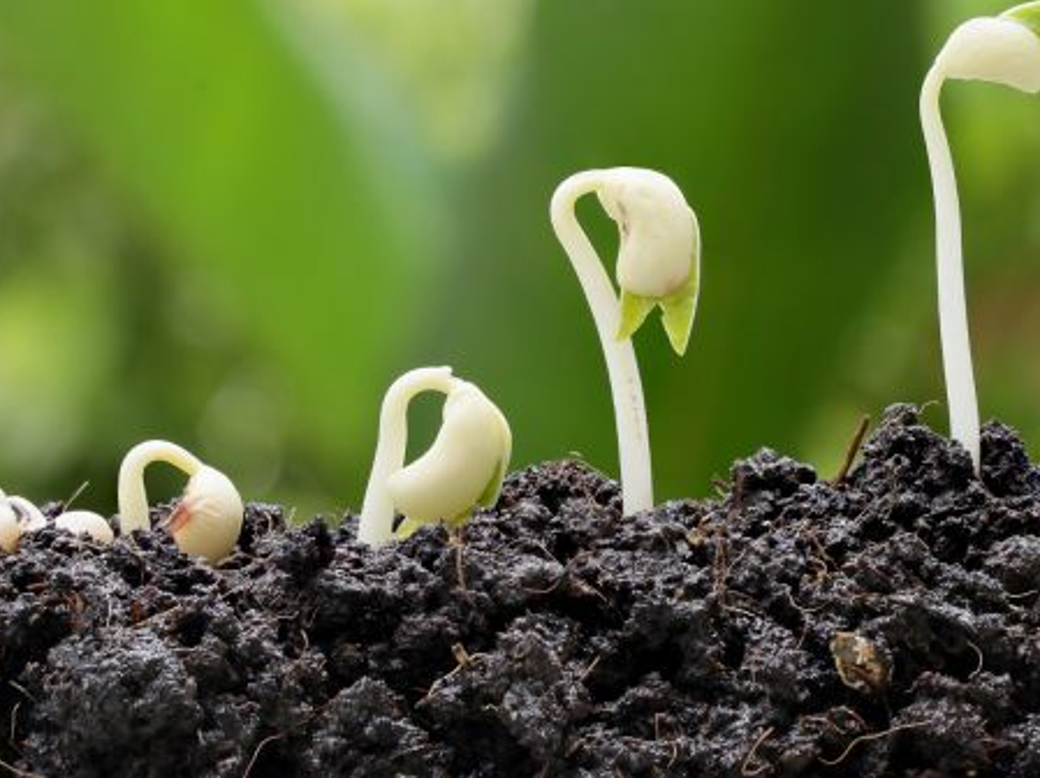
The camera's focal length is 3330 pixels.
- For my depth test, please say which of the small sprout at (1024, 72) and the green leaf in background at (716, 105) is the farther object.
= green leaf in background
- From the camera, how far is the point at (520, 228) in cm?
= 77.2
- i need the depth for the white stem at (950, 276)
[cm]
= 33.0
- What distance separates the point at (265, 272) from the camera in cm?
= 90.3
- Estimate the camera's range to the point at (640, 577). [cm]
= 30.7
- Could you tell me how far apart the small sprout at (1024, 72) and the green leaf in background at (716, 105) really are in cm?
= 46.3
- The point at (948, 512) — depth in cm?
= 31.6
